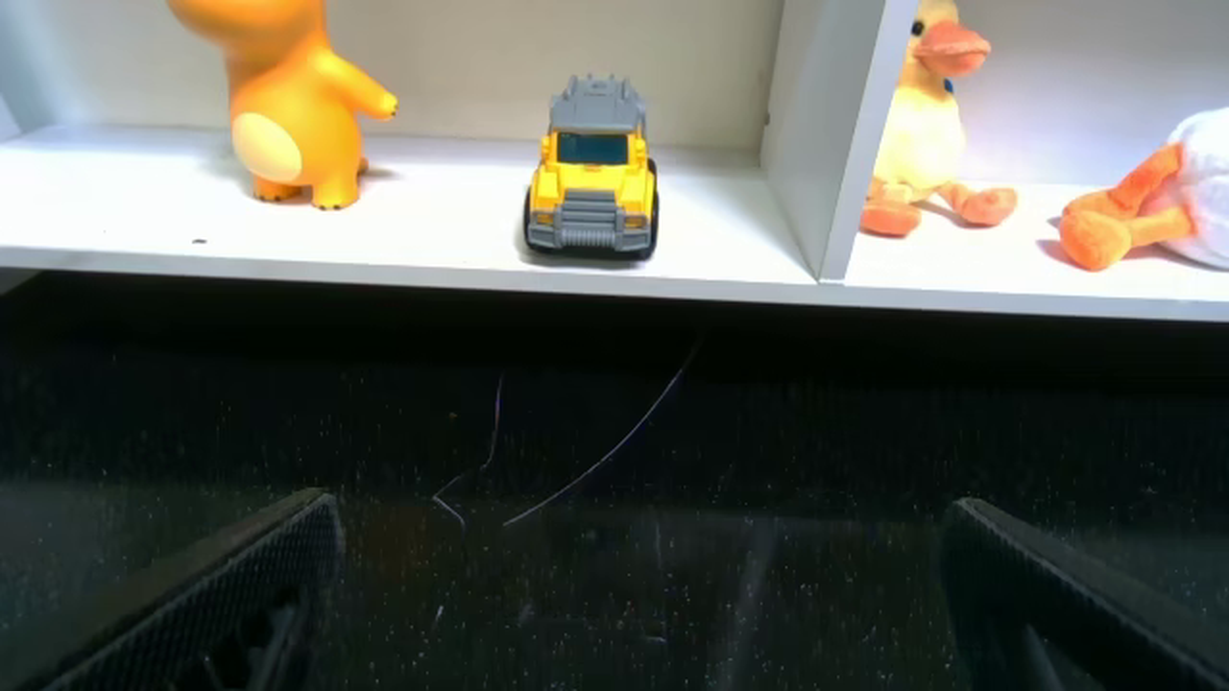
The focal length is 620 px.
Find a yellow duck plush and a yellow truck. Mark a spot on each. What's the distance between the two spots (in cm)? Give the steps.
Yellow duck plush: at (924, 133), depth ≈ 33.9 cm
Yellow truck: at (590, 200), depth ≈ 27.1 cm
Gap in the image plane ≈ 19.0 cm
Depth gap = 33.9 - 27.1 = 6.8 cm
Total distance = √(gap in the image plane² + depth gap²) = √(19.0² + 6.8²) = 20.2 cm
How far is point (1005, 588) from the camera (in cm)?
7.9
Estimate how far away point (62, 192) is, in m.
0.356
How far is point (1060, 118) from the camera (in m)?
0.396
